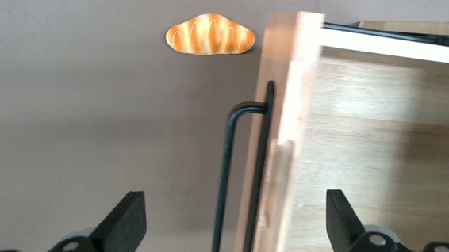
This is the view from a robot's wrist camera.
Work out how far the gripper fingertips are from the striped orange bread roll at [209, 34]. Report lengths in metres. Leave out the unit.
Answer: 0.327
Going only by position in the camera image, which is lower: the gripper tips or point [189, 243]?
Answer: point [189, 243]
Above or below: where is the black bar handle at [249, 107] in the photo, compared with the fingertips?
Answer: above
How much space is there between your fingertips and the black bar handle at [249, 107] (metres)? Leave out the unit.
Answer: 0.095
